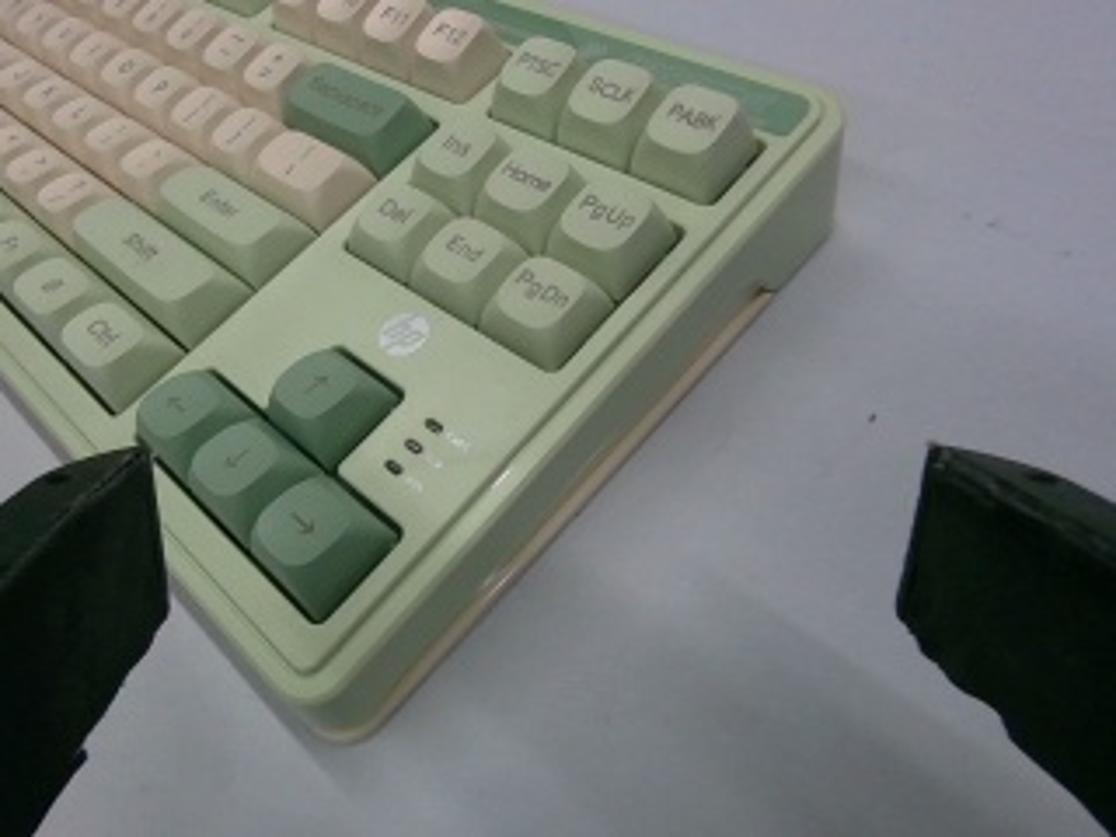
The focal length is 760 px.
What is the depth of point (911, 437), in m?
0.139
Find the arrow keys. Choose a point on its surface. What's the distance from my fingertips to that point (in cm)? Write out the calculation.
Where the fingertips would meet: at (518, 462), depth ~ 11.2 cm
Arrow keys: at (270, 462), depth ~ 12.6 cm
Forward = object depth - fingertip depth = 12.6 - 11.2 = 1.4 cm
Right of the fingertips ~ -4.0 cm
Down from the fingertips ~ 0.1 cm
Total distance = sqrt(forward**2 + right**2 + down**2) = sqrt(1.4**2 + (-4.0)**2 + 0.1**2) = 4.2 cm
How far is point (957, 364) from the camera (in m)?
0.146
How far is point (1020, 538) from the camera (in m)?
0.071
